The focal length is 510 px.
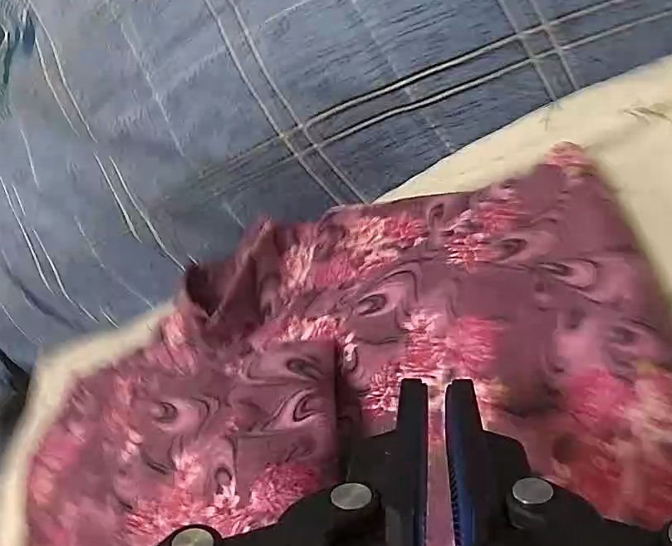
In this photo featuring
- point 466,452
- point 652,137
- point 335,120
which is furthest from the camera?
point 335,120

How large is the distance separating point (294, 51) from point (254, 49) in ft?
0.088

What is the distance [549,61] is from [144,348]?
0.309 meters

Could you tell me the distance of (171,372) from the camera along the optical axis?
0.286 meters

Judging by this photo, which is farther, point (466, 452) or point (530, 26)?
point (530, 26)

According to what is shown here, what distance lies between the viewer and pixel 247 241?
327mm

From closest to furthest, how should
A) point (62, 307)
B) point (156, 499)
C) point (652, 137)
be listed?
1. point (652, 137)
2. point (156, 499)
3. point (62, 307)

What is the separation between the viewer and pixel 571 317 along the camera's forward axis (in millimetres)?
153

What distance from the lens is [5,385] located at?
55.3 centimetres

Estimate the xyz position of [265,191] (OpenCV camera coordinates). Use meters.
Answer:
(-0.047, -0.053, 0.334)

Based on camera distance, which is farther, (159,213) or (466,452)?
(159,213)

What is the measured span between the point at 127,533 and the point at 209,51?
27.9 centimetres

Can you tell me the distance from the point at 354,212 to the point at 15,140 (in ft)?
1.077

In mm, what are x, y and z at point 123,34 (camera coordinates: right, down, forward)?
(-155, -162, 309)

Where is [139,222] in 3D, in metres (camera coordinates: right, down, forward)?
(-0.155, -0.038, 0.379)

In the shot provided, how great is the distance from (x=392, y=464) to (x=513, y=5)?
0.779 ft

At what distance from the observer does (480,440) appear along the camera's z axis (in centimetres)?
9.2

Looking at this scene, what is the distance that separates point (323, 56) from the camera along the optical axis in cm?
27.6

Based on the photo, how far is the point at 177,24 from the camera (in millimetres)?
294

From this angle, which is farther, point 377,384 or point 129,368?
point 129,368

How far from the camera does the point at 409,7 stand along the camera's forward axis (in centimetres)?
24.7

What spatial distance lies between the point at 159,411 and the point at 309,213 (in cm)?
15.6

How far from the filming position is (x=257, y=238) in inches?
11.97
